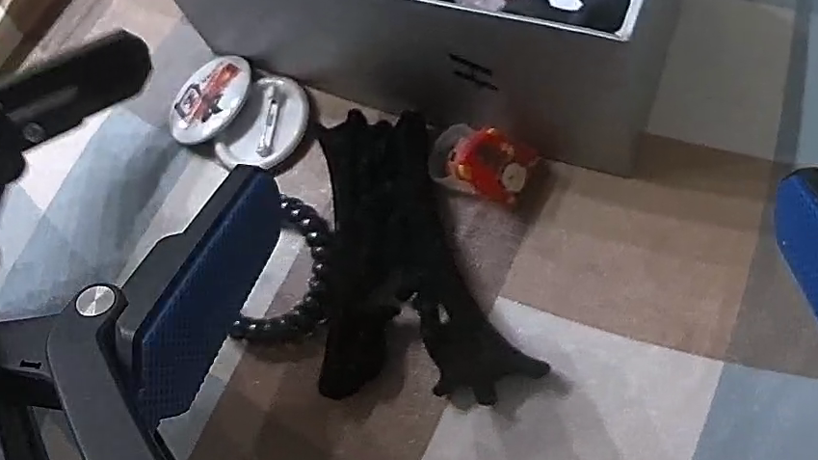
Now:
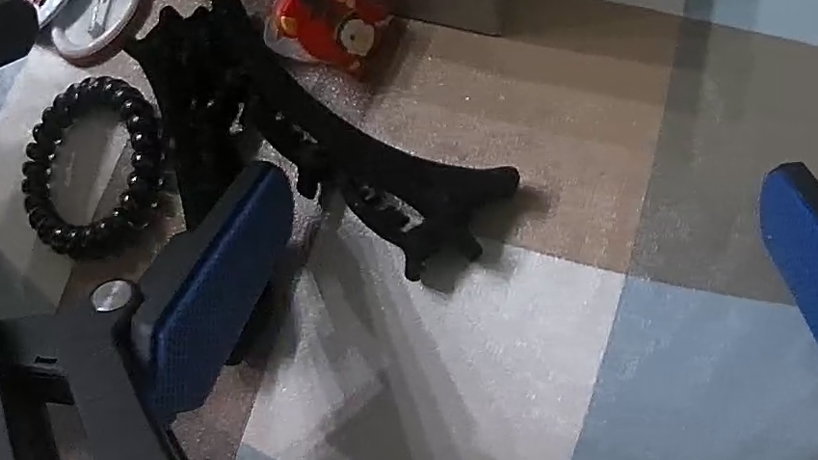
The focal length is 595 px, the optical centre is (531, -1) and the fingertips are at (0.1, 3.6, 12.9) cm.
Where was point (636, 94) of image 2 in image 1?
[736, 224]
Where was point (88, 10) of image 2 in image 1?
[252, 130]
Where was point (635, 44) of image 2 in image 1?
[736, 184]
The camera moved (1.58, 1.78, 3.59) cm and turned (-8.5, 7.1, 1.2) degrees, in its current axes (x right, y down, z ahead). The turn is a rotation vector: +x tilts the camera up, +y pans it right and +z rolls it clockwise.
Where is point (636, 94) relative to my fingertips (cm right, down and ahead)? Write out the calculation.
Match in image 1: (736, 224)
Lens distortion: too large to triangulate
Depth ≈ 13.0 cm
Right of the camera = (x - centre x) · depth / focal length = (636 - 531) · 13.0 / 595 = 2.3 cm
Down from the camera = (y - centre y) · depth / focal length = (94 - (-1)) · 13.0 / 595 = 2.1 cm
From the fingertips = (right, down, depth) - fingertips = (2.3, 2.1, 13.0) - (0.1, 3.6, 12.9) = (2.2, -1.5, 0.1) cm
Would closing now pinch that exact spot? maybe
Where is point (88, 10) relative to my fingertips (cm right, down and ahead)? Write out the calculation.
Match in image 1: (252, 130)
Lens distortion: too large to triangulate
Depth ≈ 14.9 cm
Right of the camera ≈ -13.9 cm
Down from the camera ≈ 0.3 cm
From the fingertips = (right, down, depth) - fingertips = (-13.9, 0.3, 14.9) - (0.1, 3.6, 12.9) = (-14.0, -3.3, 2.0) cm
Would closing now pinch that exact spot? no
